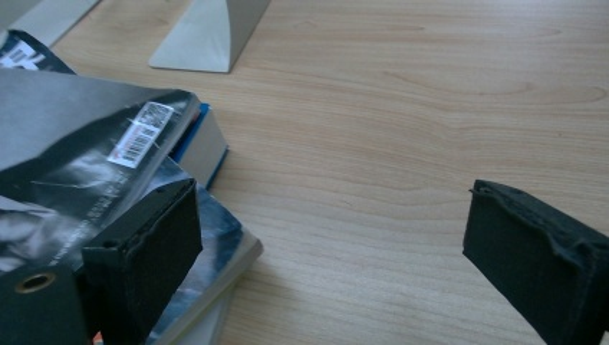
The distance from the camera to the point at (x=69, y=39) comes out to 32 centimetres.
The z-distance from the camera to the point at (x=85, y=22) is 33 centimetres.
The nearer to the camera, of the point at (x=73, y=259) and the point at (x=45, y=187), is the point at (x=73, y=259).
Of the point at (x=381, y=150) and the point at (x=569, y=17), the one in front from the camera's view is the point at (x=381, y=150).
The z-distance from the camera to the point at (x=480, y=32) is 24 centimetres.
